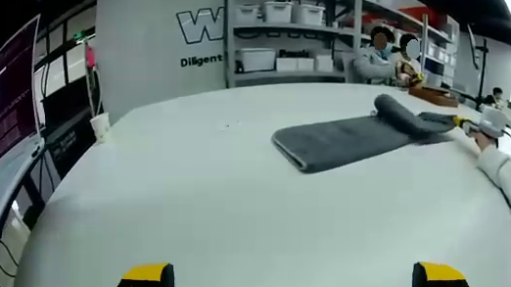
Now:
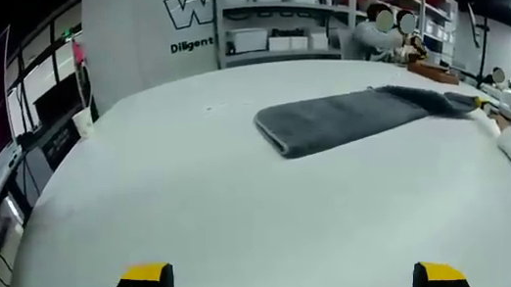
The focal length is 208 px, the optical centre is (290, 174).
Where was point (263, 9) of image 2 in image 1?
[272, 29]
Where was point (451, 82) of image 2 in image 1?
[450, 105]
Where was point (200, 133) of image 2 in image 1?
[222, 147]
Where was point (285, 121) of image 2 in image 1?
[301, 141]
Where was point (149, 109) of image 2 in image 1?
[166, 120]
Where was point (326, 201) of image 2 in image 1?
[339, 208]
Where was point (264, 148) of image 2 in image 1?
[283, 164]
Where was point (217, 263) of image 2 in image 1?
[250, 256]
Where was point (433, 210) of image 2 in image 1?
[427, 217]
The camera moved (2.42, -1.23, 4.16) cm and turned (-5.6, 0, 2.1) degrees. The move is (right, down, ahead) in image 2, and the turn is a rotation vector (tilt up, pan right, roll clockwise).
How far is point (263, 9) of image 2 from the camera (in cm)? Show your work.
Match in image 1: (272, 29)
Lens distortion: too large to triangulate
Depth ~ 196.9 cm
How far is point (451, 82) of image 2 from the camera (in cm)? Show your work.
Match in image 1: (450, 105)
Lens distortion: too large to triangulate
Depth ~ 89.5 cm
